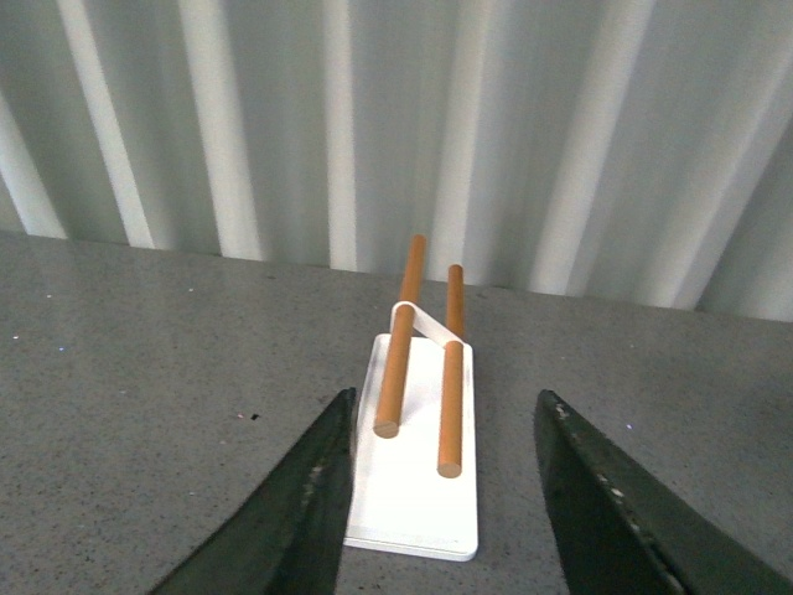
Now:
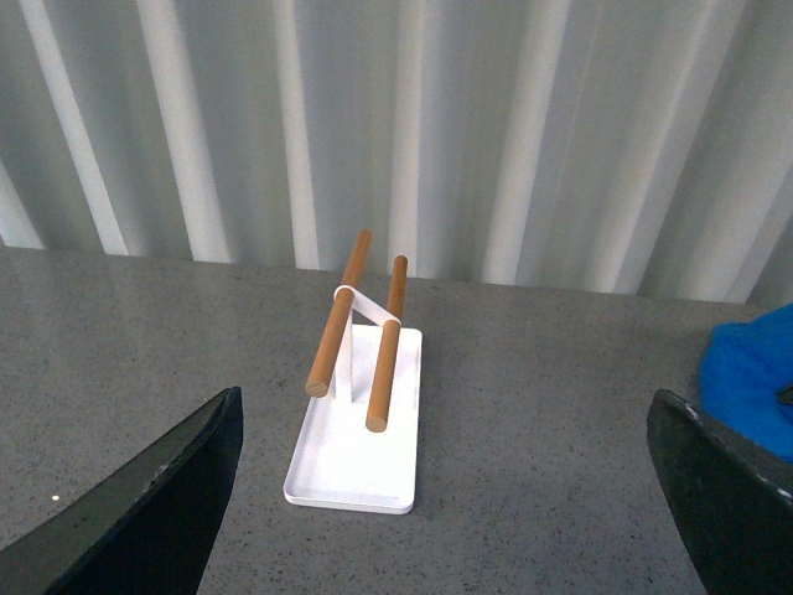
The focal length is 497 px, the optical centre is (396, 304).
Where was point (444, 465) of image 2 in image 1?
[505, 503]
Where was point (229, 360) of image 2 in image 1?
[265, 370]
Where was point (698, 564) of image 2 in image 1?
on the gripper
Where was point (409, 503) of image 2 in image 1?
[472, 550]
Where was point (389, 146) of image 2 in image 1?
[440, 143]
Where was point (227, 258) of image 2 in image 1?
[258, 255]
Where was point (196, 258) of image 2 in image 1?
[225, 254]
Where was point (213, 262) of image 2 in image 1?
[244, 259]
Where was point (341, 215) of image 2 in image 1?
[382, 214]
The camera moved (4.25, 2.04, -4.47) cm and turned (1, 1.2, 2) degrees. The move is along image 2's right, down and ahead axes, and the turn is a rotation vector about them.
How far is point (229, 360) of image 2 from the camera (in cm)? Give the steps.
Same point in image 1: (265, 370)
Lens distortion: small
Without the rotation = (265, 370) rotated by (-1, -1.2, -2) degrees = (256, 384)
Disparity in x = 256 - 229 = 27 px
Pixels from centre = 256 - 396 = -140 px
Depth = (focal length · move right - pixels from centre · move ahead) / disparity = (497 · 4.25 - (-140) · (-4.47)) / 27 = (2112.25 - 625.8) / 27 = 1486.45 / 27 = 55.1 cm
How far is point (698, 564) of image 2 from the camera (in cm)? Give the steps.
Same point in image 1: it moves with the camera, so can't triangulate
Depth ≈ 8.5 cm
